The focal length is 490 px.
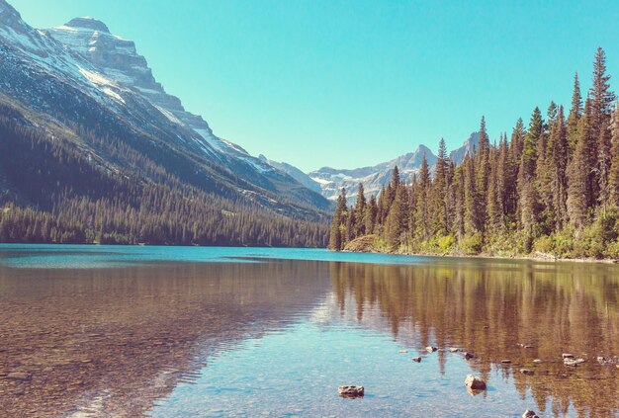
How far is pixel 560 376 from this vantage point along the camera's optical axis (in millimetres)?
15859

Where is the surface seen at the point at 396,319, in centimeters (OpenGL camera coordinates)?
(485, -621, -2767)

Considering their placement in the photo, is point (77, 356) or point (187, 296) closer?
point (77, 356)

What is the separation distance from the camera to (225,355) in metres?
18.7

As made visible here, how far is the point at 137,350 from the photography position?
62.6ft

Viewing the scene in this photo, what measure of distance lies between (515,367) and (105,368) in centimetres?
1391

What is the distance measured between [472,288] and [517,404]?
3379cm

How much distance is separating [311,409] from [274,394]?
1635 millimetres

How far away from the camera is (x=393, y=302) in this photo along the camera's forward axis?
115 ft

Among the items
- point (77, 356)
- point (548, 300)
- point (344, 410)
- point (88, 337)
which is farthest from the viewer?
point (548, 300)

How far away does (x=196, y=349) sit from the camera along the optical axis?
19.6m

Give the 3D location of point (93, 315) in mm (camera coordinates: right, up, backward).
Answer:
(-11810, -5837, -26969)

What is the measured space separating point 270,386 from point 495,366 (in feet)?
26.6

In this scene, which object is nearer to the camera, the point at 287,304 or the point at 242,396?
the point at 242,396

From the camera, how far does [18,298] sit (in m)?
33.2

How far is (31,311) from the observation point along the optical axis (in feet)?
91.1

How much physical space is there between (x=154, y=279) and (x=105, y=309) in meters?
23.8

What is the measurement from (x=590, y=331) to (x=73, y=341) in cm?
2364

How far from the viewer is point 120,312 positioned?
2836 cm

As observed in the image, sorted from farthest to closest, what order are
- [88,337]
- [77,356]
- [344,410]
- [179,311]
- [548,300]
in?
[548,300], [179,311], [88,337], [77,356], [344,410]

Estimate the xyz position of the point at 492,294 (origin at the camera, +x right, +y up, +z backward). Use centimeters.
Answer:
(1477, -693, -3972)

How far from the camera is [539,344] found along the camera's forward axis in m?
20.9
